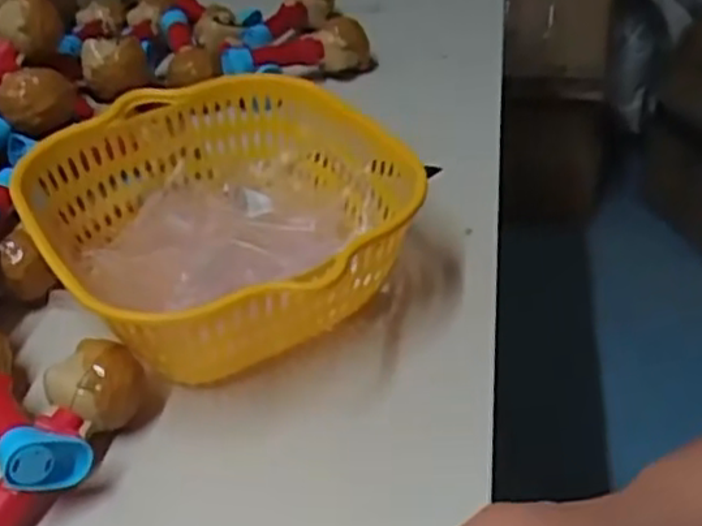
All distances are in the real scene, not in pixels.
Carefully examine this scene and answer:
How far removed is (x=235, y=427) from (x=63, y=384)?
0.294 feet

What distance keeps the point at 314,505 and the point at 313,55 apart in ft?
1.25

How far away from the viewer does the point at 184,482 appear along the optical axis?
41.1cm

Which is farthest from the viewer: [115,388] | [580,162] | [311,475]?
[580,162]

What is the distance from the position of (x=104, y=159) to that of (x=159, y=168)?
0.119 feet

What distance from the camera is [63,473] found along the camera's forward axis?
1.204 ft

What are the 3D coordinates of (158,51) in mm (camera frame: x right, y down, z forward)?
(-165, -181, 711)

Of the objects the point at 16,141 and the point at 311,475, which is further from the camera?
the point at 16,141

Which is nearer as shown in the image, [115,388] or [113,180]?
[115,388]

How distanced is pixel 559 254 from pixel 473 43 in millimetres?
846

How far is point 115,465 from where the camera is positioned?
398 mm

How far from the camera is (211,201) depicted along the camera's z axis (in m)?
0.51

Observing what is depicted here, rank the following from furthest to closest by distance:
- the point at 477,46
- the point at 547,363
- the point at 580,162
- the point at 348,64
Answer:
the point at 547,363, the point at 580,162, the point at 477,46, the point at 348,64

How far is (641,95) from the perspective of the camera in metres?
1.72

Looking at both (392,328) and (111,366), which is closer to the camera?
(111,366)

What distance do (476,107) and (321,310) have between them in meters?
0.72

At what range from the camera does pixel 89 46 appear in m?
0.57

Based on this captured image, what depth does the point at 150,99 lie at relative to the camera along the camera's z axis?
0.51m

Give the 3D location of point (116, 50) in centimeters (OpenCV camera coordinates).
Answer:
(-15.8, -14.3, 56.0)

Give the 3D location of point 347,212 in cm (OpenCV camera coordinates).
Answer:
(-0.3, -3.1, 51.0)

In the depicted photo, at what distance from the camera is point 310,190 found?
53.3 cm

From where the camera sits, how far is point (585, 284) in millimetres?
1797

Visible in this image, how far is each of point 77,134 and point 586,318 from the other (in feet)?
4.97
